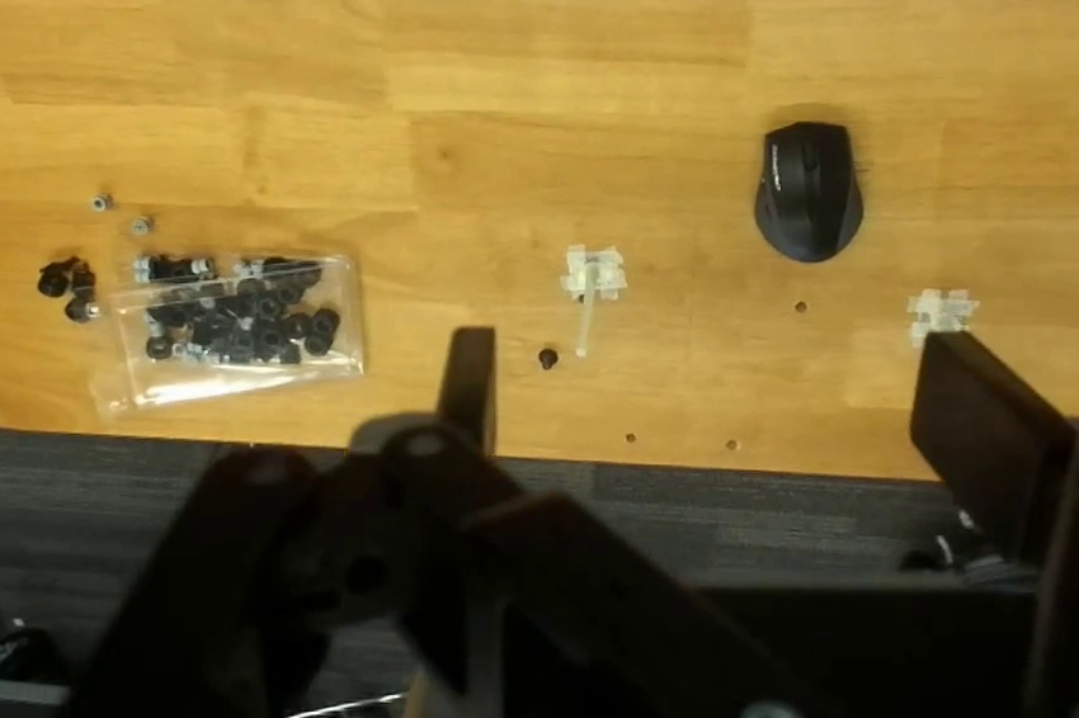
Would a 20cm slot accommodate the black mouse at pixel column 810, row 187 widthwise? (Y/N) Y
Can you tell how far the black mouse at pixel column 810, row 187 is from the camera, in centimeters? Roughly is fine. The black mouse at pixel column 810, row 187 sits 63cm from the camera.
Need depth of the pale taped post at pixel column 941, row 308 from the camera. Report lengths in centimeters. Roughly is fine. The distance between the lens and the pale taped post at pixel column 941, row 308 is 68cm.
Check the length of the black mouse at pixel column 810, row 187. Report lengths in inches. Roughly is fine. From one end to the other, the black mouse at pixel column 810, row 187 is roughly 4in.
